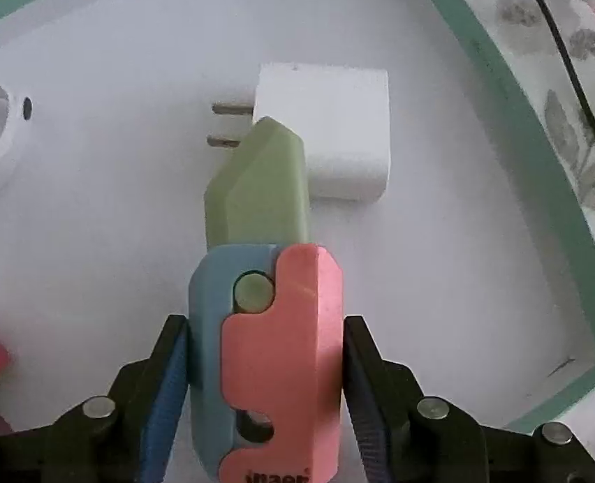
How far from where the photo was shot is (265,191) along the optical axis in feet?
0.37

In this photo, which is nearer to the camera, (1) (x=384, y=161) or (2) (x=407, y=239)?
(1) (x=384, y=161)

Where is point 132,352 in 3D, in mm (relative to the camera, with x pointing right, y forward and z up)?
(-56, 137, -39)

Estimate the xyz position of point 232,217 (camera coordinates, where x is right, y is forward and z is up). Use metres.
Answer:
(-0.017, 0.112, 0.006)

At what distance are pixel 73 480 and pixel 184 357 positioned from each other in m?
0.05

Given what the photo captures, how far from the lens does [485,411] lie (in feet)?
0.45

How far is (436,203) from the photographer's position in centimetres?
14.9

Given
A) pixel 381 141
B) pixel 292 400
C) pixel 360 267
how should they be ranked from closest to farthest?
1. pixel 292 400
2. pixel 381 141
3. pixel 360 267

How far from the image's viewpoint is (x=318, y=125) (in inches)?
4.87

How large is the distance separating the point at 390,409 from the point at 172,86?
0.14 m

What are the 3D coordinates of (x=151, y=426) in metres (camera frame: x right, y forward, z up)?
(-0.028, 0.076, -0.037)

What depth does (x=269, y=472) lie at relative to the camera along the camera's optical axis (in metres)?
0.10

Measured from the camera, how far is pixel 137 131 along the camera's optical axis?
152 millimetres

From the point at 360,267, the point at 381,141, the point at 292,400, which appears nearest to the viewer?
the point at 292,400

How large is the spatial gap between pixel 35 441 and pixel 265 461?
2.28 inches

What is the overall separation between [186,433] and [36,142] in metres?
0.13

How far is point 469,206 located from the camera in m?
0.15

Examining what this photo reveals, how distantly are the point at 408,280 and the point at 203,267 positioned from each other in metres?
0.07

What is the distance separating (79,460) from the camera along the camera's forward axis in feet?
0.20

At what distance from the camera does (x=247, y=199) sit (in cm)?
11.2

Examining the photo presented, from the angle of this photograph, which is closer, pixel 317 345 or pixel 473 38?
pixel 317 345

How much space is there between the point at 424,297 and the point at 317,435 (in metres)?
0.06

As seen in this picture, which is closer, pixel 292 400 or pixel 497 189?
pixel 292 400
